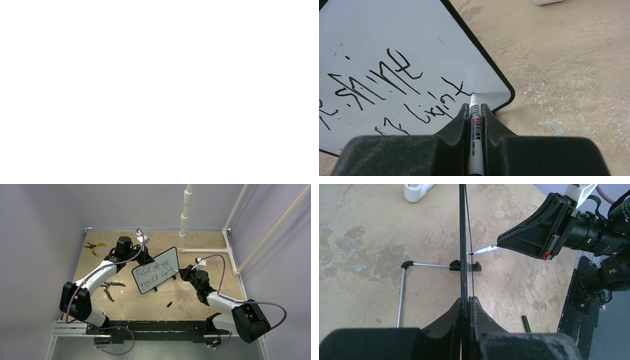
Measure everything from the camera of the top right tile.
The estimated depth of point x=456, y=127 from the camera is 10.4 centimetres.
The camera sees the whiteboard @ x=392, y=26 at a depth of 14.1 centimetres.
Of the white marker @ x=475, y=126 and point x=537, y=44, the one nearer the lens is the white marker @ x=475, y=126.
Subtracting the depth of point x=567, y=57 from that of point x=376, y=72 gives -5.7 centimetres.
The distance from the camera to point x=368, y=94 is 18.5 centimetres.
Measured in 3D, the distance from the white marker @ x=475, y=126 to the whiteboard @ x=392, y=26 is 11.5 centimetres.
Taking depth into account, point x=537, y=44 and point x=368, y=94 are 24.8 centimetres apart.
